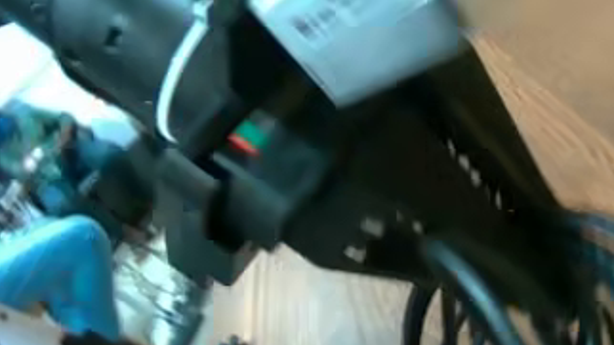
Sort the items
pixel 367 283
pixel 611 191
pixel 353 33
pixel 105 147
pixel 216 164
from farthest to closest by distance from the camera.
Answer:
pixel 105 147, pixel 367 283, pixel 611 191, pixel 216 164, pixel 353 33

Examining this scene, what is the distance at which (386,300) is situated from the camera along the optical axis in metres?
0.496

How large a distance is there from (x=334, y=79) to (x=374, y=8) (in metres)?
0.019

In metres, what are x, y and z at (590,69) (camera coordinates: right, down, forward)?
(0.250, -0.091, 0.521)

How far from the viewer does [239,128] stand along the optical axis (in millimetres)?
135

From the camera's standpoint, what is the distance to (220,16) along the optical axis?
12.1cm

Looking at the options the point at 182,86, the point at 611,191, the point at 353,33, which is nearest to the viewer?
the point at 353,33

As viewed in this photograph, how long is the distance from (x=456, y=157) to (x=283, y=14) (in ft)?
0.205

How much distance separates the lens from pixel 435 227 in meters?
0.142

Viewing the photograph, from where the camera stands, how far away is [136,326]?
9.512ft

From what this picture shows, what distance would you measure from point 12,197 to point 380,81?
2707 mm

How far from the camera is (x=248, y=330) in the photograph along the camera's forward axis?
0.613 meters

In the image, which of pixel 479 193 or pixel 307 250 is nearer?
pixel 479 193

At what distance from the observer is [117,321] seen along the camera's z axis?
6.437 ft

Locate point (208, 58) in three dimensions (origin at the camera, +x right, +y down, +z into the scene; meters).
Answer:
(-0.021, -0.026, 0.143)

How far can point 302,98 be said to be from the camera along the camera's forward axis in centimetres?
13.9

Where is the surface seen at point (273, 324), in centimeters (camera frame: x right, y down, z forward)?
(-2.9, 14.4, 59.1)

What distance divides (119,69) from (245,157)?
0.051m

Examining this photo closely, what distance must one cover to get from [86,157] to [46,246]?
165.3cm

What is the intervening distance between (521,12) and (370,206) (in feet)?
2.064

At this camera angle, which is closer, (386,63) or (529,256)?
(386,63)

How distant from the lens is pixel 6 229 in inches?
96.79

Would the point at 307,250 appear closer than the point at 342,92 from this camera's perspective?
No
